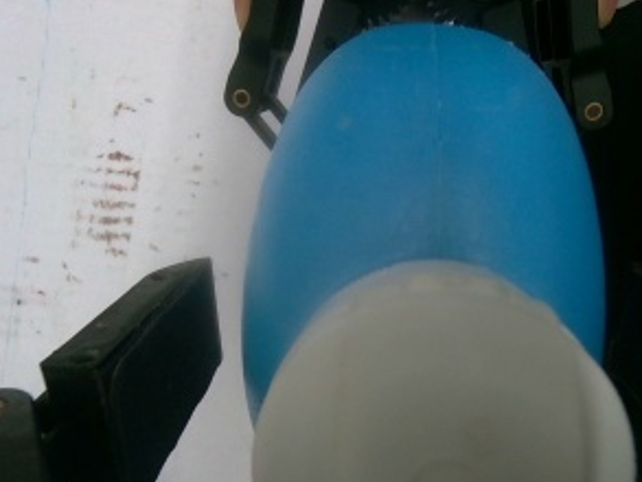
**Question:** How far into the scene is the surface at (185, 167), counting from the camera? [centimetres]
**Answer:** Approximately 34.5 centimetres.

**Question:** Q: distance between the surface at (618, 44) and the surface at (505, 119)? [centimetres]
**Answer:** Somewhere around 45.1 centimetres.

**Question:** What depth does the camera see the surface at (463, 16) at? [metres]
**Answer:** Its depth is about 0.130 metres.

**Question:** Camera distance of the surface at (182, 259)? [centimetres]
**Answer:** Around 34.6 centimetres.

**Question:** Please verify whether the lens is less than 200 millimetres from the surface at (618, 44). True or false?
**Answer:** False

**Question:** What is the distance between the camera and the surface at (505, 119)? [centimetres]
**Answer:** About 7.7 centimetres.

